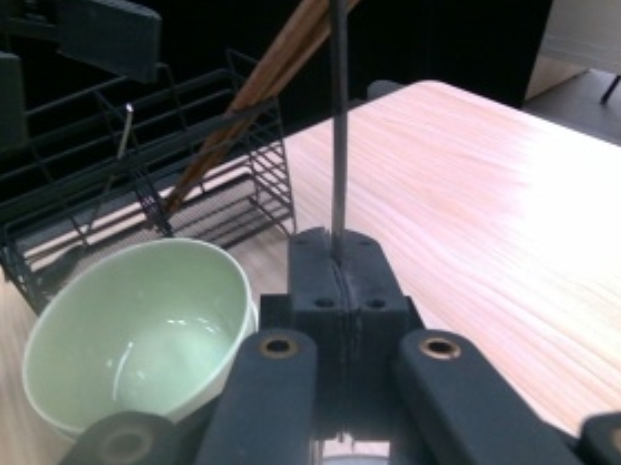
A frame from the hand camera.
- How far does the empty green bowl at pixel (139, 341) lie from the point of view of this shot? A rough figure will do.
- ~12 inches.
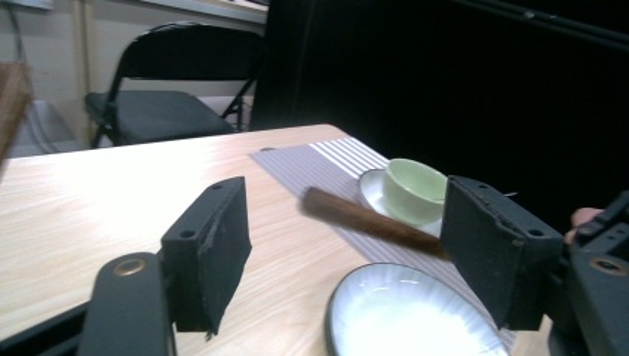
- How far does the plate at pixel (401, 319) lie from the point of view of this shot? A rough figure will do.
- ~13 inches.
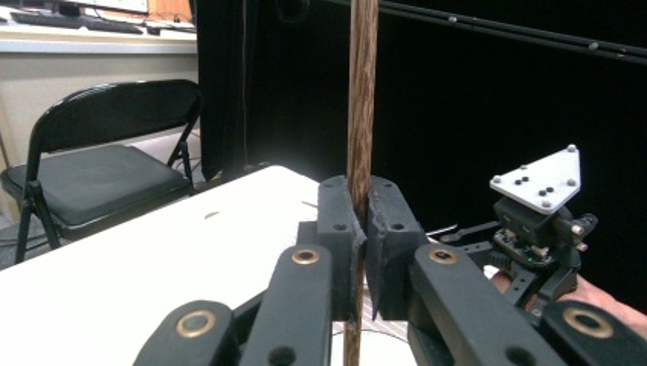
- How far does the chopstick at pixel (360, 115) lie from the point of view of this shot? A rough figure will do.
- ~4 inches.
